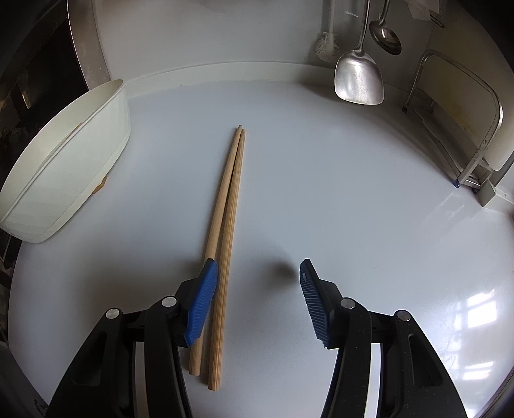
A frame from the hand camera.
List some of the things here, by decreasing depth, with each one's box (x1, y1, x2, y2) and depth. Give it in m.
- metal ladle: [334, 0, 384, 105], 0.220 m
- wooden chopstick: [208, 129, 245, 391], 0.117 m
- wooden chopstick: [189, 125, 242, 376], 0.097 m

